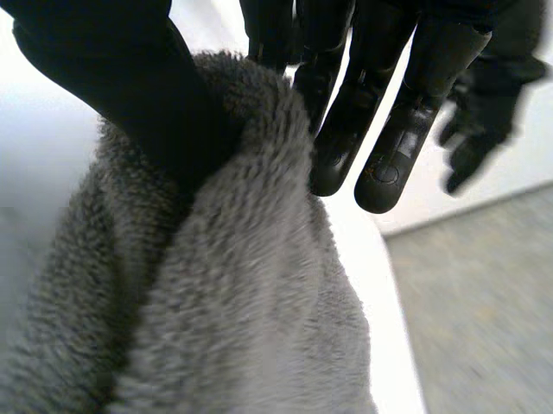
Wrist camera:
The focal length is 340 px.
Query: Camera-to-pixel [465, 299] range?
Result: 26.8 inches
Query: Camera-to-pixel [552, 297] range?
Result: 23.7 inches
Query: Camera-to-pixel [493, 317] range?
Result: 24.8 inches
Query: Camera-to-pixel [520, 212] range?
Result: 29.0 inches
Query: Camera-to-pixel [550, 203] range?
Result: 28.1 inches
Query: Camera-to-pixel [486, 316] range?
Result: 25.1 inches
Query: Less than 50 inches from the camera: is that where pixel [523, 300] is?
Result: yes
